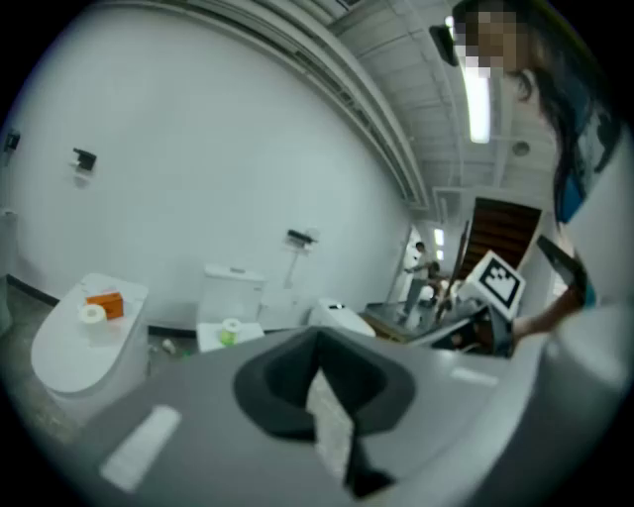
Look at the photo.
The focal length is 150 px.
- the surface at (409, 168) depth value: 1.95 metres.
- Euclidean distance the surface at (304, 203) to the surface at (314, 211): 0.14 metres.
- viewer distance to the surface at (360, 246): 2.07 metres.
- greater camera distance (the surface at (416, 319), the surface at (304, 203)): The surface at (416, 319).
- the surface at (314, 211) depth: 1.44 metres.
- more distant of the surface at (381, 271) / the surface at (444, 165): The surface at (381, 271).
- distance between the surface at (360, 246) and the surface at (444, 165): 1.94 metres.
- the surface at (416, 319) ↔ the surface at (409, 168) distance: 2.99 metres.
